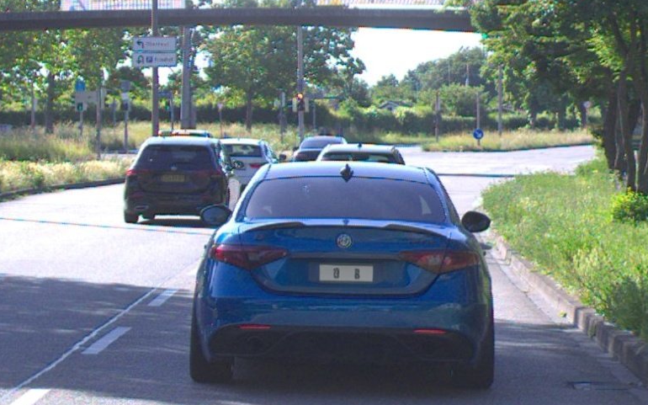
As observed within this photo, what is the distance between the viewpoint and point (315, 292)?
54.9 ft

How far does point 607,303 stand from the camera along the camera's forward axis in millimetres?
25137

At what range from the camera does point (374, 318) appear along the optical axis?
653 inches

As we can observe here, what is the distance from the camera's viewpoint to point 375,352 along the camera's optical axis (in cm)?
1668

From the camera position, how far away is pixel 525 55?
71710 millimetres

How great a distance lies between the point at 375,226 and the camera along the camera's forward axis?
55.5 feet

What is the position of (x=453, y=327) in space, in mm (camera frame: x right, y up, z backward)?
(747, -721, -16692)

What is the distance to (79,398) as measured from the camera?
16.8 meters

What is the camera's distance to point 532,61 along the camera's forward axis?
71968 millimetres

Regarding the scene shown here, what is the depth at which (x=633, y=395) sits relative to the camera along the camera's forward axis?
1803 cm

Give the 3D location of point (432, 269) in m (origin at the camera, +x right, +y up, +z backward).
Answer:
(0.63, -0.38, -16.77)
